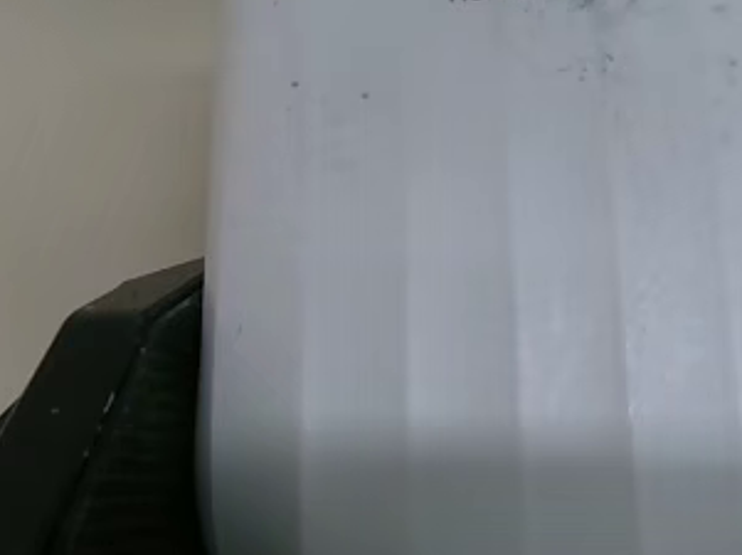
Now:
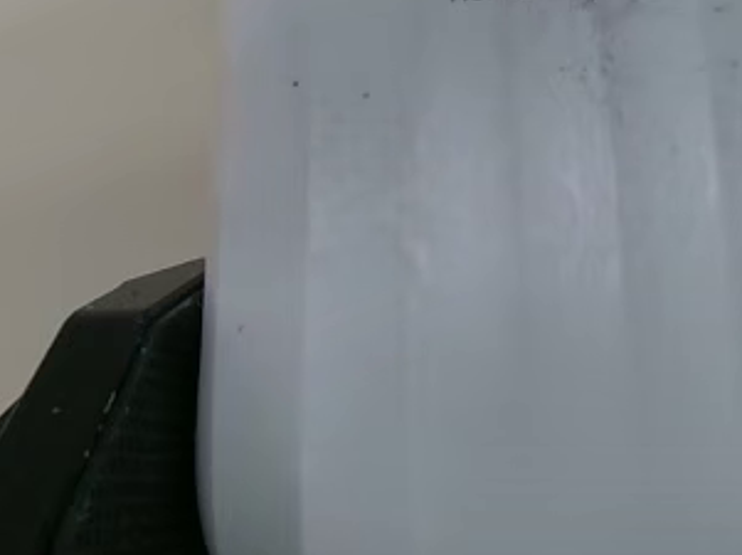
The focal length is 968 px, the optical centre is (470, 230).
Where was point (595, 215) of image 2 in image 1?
moved
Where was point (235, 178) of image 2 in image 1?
moved
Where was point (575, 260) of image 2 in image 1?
moved
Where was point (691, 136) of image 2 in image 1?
moved
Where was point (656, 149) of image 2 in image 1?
moved
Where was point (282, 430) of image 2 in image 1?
moved
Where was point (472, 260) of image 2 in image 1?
moved
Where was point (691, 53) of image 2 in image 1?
moved
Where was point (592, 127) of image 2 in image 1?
moved
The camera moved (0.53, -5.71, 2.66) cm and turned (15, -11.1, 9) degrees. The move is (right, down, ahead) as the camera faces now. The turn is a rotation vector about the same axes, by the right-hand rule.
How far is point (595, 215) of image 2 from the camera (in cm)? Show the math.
In image 1: it moved, so can't triangulate
Estimated depth ≈ 7.2 cm
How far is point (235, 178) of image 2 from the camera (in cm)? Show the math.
In image 1: it moved, so can't triangulate
Estimated depth ≈ 8.0 cm
